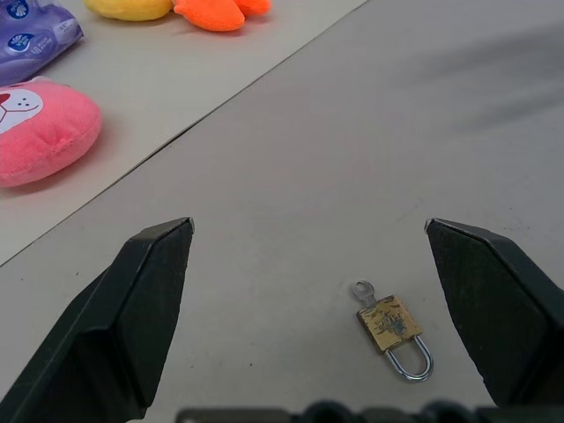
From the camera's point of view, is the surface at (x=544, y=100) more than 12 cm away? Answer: Yes
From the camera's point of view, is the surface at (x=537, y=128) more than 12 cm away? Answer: Yes
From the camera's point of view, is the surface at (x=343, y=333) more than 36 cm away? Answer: No
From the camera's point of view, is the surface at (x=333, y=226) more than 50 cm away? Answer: No
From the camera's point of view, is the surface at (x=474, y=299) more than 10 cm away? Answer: No
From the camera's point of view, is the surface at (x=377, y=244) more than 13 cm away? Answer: Yes
